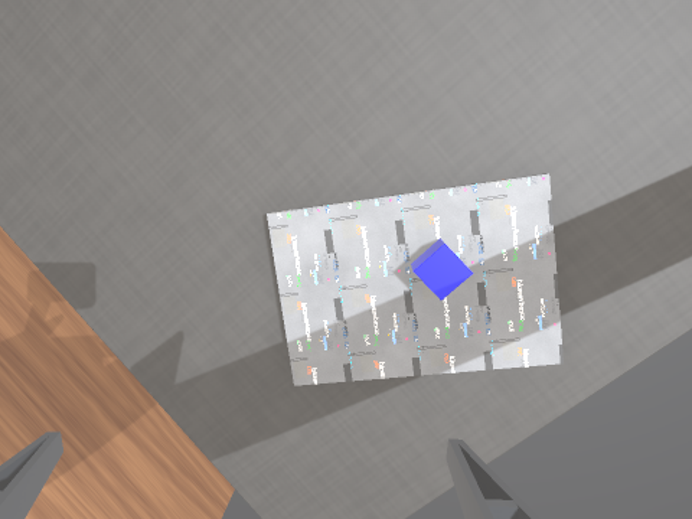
* **camera depth of the cube at [440, 270]:** 37.8 cm.
* **the spot at [583, 454] / the book at [389, 312] distance:** 108.8 cm.
* **d(the cube at [440, 270], the spot at [189, 80]):** 24.9 cm.
* **farther from lens, the spot at [238, 343] or the spot at [600, 16]:** The spot at [238, 343].
* **distant one of the spot at [622, 503], the spot at [250, 460]:** The spot at [622, 503].
* **distant one of the spot at [583, 454], the spot at [267, 446]:** The spot at [583, 454].
* **the book at [389, 312] camera range:** 41.7 cm.
